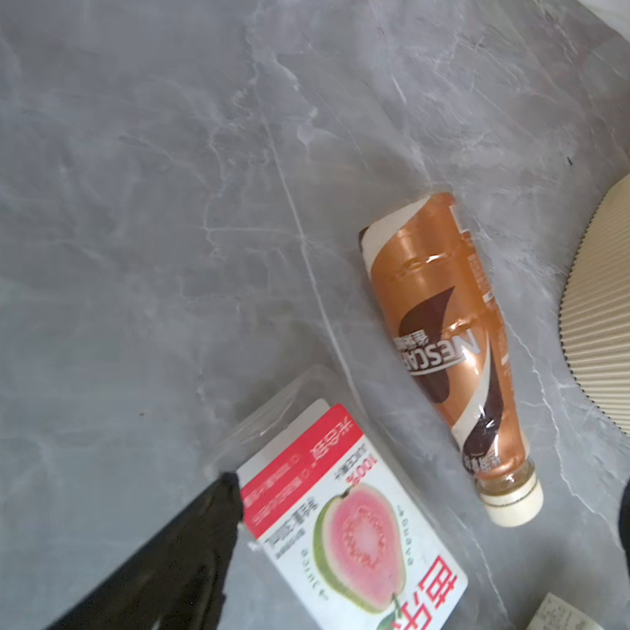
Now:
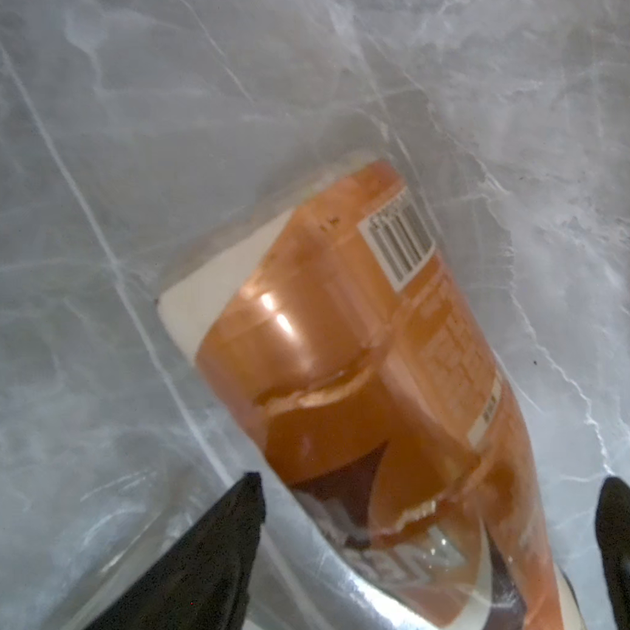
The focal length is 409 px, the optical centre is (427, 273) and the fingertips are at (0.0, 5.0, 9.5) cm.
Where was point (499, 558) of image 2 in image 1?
[493, 361]
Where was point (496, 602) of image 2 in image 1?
[491, 386]
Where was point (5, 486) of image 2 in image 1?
[234, 333]
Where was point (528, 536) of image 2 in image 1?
[505, 362]
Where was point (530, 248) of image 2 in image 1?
[502, 270]
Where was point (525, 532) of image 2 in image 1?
[504, 358]
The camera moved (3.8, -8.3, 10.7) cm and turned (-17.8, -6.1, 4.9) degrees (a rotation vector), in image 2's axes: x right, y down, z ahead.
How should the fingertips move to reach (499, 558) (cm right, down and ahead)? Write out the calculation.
Match in image 1: (493, 361)
Lens distortion: small
Corrected for the turn = (493, 361) rotated by (17.8, 6.1, -4.9) degrees = (539, 225)
Parallax in y = 225 - 558 = -333 px
Pixels from centre = 225 - 273 = -48 px
Depth = (focal length · move down - pixels from centre · move ahead) / parallax = (409 · (-8.3) - (-48) · 10.7) / (-333) = (-3394.7 - (-513.6)) / (-333) = -2881.1 / (-333) = 8.7 cm
Right of the camera ≈ 1.5 cm
Down from the camera ≈ 5.7 cm
From the fingertips = (right, down, depth) - fingertips = (1.5, 5.7, 8.7) - (0.0, 5.0, 9.5) = (1.5, 0.7, -0.8) cm
Between the fingers? yes
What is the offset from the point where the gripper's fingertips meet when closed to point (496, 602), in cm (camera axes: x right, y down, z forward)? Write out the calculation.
Match in image 1: (491, 386)
Lens distortion: small
Corrected for the turn = (491, 386) rotated by (17.8, 6.1, -4.9) degrees = (538, 250)
Parallax in y = 250 - 602 = -352 px
Pixels from centre = 250 - 273 = -23 px
Depth = (focal length · move down - pixels from centre · move ahead) / parallax = (409 · (-8.3) - (-23) · 10.7) / (-352) = (-3394.7 - (-246.1)) / (-352) = -3148.6 / (-352) = 8.9 cm
Right of the camera ≈ 1.5 cm
Down from the camera ≈ 6.7 cm
From the fingertips = (right, down, depth) - fingertips = (1.5, 6.7, 8.9) - (0.0, 5.0, 9.5) = (1.5, 1.7, -0.6) cm
Between the fingers? maybe
